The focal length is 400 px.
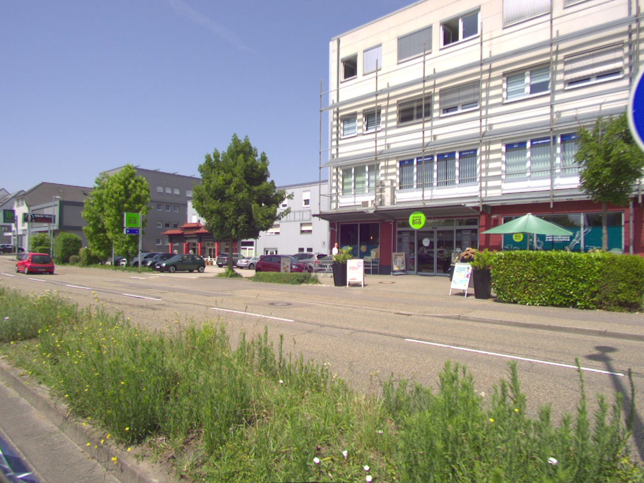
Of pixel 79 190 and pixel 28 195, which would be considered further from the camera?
pixel 79 190

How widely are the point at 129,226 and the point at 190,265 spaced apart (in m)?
5.04

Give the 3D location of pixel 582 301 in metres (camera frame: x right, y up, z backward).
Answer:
(7.08, -1.60, -11.17)

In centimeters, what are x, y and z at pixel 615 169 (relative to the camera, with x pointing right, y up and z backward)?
(802, 193, -1124)

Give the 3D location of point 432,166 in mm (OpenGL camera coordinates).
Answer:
(5624, 3691, -20588)

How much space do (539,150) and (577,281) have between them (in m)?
8.75

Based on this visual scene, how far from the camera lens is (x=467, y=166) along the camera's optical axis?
19.8 meters

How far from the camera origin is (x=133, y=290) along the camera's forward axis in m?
17.3

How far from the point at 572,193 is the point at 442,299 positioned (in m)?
7.06

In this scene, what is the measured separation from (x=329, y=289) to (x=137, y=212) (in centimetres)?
1981

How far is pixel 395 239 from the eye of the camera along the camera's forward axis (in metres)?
21.8

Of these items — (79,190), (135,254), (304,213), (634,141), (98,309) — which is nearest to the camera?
(98,309)

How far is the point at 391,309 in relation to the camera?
11.9 metres

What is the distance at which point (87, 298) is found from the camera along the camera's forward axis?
13.5 m

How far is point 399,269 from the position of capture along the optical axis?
2117 cm

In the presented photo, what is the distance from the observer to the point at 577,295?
1116 cm

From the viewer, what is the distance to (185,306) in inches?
463

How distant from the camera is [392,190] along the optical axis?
21763 mm

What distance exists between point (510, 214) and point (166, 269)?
880 inches

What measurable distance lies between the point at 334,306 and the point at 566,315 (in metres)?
6.25

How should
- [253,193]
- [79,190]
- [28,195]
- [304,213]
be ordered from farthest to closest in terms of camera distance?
[79,190], [28,195], [304,213], [253,193]

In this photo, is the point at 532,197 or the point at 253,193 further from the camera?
the point at 253,193
